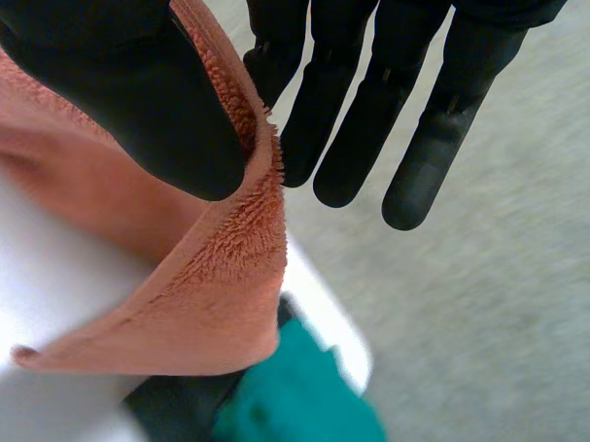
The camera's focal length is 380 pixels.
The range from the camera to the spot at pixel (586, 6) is 51.0 centimeters.
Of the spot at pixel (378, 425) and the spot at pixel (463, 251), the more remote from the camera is the spot at pixel (463, 251).
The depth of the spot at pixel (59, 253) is 36.9 centimeters.
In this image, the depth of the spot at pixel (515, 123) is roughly 57.3 centimeters.
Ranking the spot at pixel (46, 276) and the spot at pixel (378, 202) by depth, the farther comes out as the spot at pixel (378, 202).
